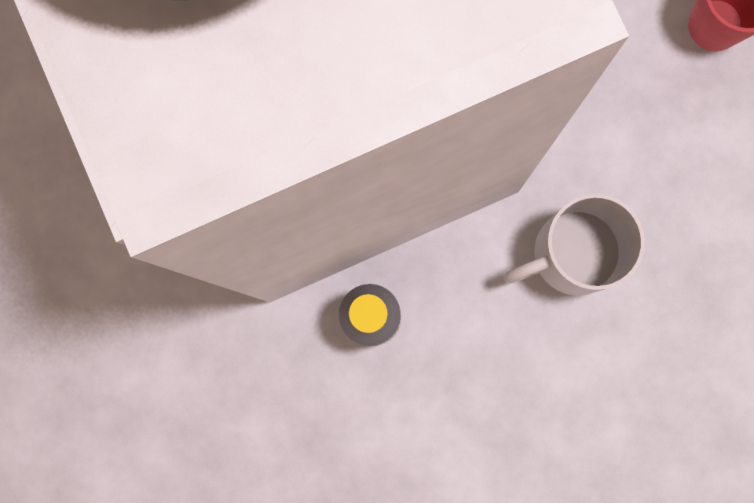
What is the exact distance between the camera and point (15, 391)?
38.70 inches

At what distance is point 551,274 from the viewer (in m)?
0.923

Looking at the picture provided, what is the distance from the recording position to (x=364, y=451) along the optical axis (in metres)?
0.969

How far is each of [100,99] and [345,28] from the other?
4.53 inches

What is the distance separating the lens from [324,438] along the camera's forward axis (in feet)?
3.187

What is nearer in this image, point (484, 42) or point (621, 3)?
point (484, 42)

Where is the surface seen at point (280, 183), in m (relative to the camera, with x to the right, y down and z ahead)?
(-0.043, -0.030, 0.490)

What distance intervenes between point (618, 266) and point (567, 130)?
0.431ft

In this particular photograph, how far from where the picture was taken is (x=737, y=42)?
0.946 metres

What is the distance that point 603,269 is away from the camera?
973 mm

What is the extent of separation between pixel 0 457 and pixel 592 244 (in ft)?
1.834

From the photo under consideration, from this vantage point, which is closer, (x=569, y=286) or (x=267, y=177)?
(x=267, y=177)

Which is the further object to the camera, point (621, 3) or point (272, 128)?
point (621, 3)

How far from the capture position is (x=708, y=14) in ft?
2.987

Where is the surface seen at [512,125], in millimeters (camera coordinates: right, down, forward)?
(73, -68, 595)

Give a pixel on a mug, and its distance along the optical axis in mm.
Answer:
(586, 247), 975 mm

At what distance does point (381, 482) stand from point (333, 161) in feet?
1.757

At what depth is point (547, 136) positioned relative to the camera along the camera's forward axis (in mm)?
700
